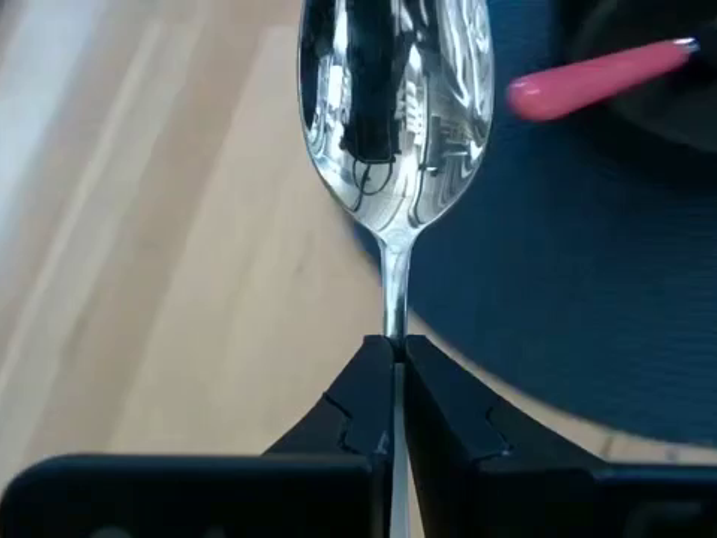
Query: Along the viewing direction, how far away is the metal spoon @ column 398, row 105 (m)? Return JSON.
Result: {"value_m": 0.101}
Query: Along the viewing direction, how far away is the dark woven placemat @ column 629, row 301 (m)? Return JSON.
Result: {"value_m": 0.232}
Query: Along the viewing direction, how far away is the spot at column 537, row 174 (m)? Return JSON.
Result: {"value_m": 0.255}
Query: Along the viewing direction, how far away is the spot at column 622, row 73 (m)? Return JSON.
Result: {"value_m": 0.196}
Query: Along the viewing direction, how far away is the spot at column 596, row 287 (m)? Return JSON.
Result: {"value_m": 0.236}
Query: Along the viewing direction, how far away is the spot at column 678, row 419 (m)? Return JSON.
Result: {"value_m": 0.216}
